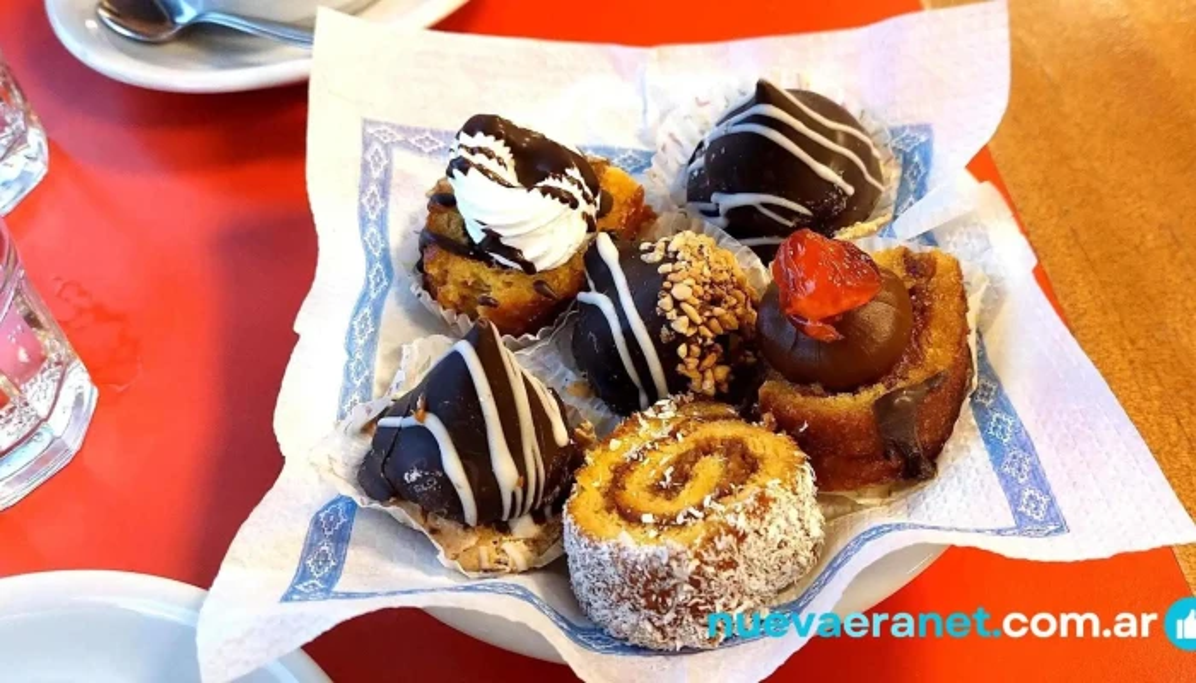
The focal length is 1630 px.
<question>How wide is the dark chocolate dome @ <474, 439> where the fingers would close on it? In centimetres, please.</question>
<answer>Roughly 4.2cm.</answer>
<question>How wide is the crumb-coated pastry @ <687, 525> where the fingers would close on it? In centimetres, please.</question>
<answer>Roughly 5.2cm.</answer>
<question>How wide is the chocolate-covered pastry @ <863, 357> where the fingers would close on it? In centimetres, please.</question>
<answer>Roughly 4.2cm.</answer>
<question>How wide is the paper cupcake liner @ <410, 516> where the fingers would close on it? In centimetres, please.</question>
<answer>Roughly 4.9cm.</answer>
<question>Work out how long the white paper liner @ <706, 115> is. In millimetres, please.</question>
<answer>I make the white paper liner @ <706, 115> about 64mm.</answer>
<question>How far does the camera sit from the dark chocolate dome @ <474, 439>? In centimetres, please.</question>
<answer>That's 33.1cm.</answer>
